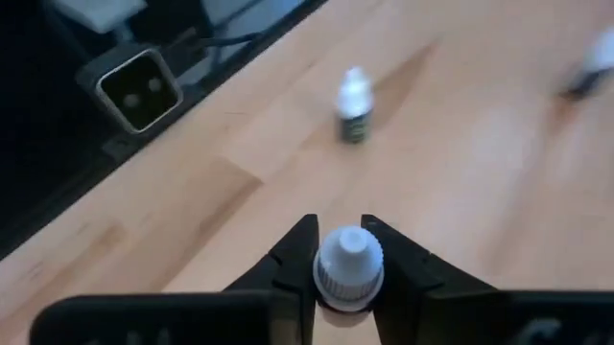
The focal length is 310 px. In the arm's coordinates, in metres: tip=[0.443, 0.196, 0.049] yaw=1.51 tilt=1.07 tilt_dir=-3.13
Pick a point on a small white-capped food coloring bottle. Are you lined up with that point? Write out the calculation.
Small white-capped food coloring bottle: pixel (349, 265)
Going straight down, the gripper lands at: (347, 283)
Error right in the image ~ 0.002 m
Error up in the image ~ -0.027 m (as if seen from straight overhead; perspective puts the point's pixel above the landing spot)
Image right, in the arm's axes = (cos(yaw), sin(yaw)) = (cos(1.51), sin(1.51)) = (0.061, 0.998)
Image up, in the arm's axes = (-sin(yaw), cos(yaw)) = (-0.998, 0.061)
Move = error right * image right + error up * image up = 0.002 * (0.061, 0.998) + (-0.027) * (-0.998, 0.061) = (0.027, 0.000) m
Goal = tip + move = (0.443, 0.196) + (0.027, 0.000) = (0.470, 0.196) m
Distance to move = sqrt(0.027**2 + 0.000**2) = 0.027 m
Lined up (within 0.02 m)? 0.027 >= 0.02, so no
